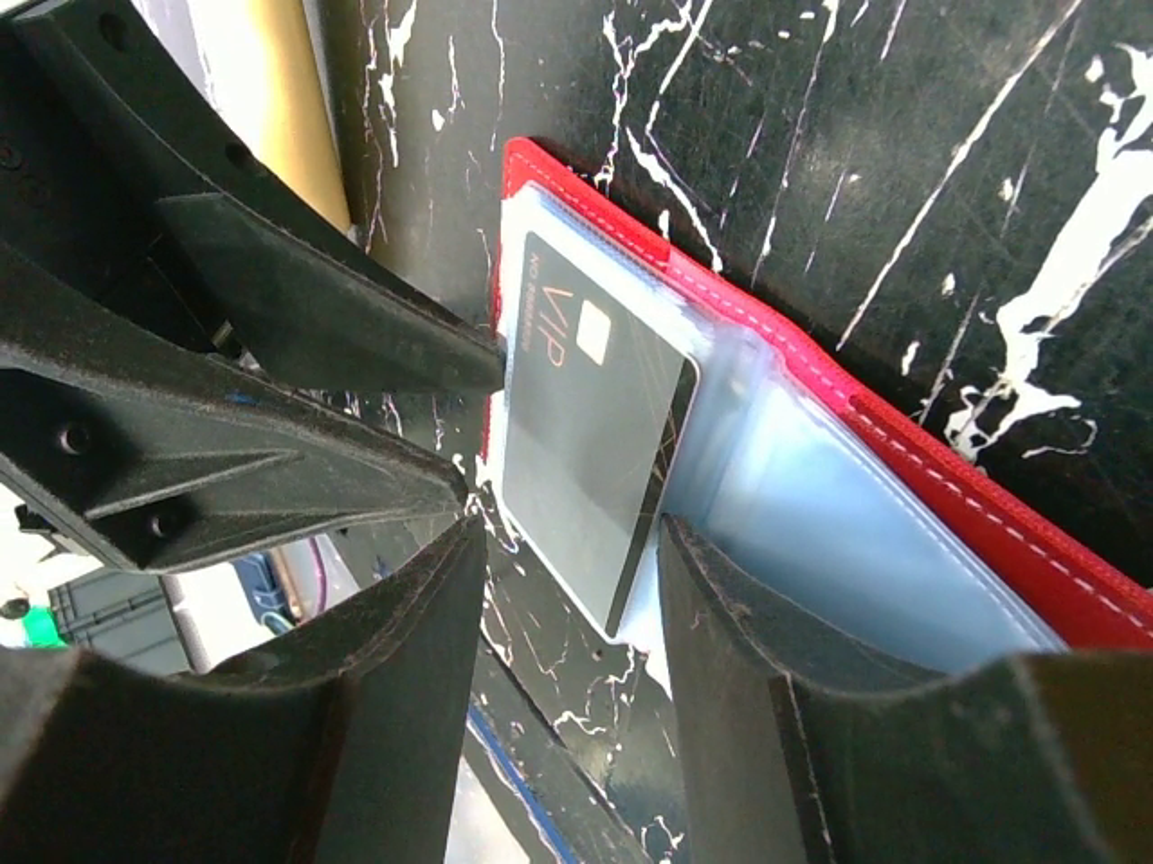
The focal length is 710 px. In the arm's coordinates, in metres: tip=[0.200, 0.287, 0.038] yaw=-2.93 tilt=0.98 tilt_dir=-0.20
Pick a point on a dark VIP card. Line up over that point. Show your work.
Dark VIP card: pixel (602, 391)
Going straight down, the gripper lands at: (613, 514)
Error right in the picture ≈ -0.004 m
Error up in the picture ≈ 0.028 m
Picture right, in the arm's axes = (cos(yaw), sin(yaw)) = (cos(-2.93), sin(-2.93)) = (-0.978, -0.210)
Picture up, in the arm's axes = (-sin(yaw), cos(yaw)) = (0.210, -0.978)
Move = error right × picture right + error up × picture up = -0.004 × (-0.978, -0.210) + 0.028 × (0.210, -0.978) = (0.010, -0.027) m
Goal = tip + move = (0.200, 0.287) + (0.010, -0.027) = (0.210, 0.260) m
Length of the move = √(0.010² + (-0.027)²) = 0.029 m
Lined up already (within 0.02 m)? 0.029 ≥ 0.02, so no
